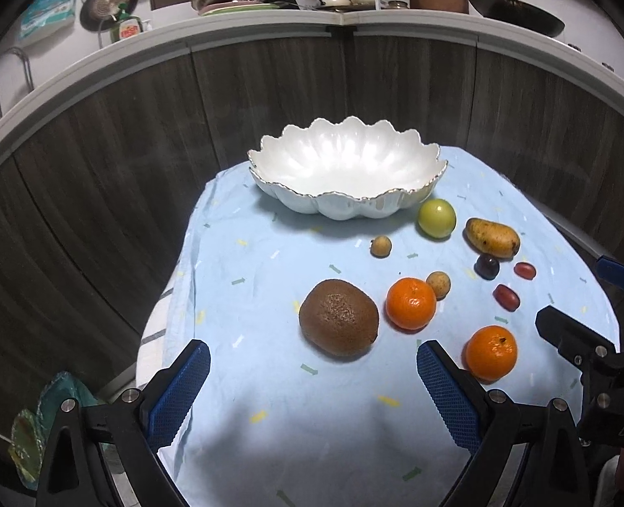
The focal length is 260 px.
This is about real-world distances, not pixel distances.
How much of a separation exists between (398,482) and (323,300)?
14.7 centimetres

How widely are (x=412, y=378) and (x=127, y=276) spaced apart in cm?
58.8

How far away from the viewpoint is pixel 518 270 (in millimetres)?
230

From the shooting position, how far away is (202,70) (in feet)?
1.265

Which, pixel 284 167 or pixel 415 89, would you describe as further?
pixel 415 89

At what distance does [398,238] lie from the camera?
0.967ft

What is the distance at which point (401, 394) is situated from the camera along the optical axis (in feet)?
0.544

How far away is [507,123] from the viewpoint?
1.272 ft

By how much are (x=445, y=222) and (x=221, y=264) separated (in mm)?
260

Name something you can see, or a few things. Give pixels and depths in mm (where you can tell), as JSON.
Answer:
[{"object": "yellow mango", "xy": [492, 237], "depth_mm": 243}, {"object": "patterned bag", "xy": [43, 425]}, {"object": "white scalloped bowl", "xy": [349, 173], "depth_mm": 407}, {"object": "brown kiwi", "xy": [339, 318], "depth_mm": 175}, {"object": "cloth-covered table", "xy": [274, 425], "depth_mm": 157}, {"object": "green apple", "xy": [436, 218], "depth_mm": 268}]

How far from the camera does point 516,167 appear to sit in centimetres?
42.7

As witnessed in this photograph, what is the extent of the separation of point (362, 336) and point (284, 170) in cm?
30.9

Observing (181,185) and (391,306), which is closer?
(391,306)

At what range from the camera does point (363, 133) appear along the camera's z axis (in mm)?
433

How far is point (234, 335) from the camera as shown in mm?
216

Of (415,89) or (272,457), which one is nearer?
(272,457)

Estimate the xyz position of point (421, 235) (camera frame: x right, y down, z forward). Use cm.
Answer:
(13.4, -2.4, 29.6)

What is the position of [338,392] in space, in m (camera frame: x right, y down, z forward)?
(0.020, 0.104, 0.173)
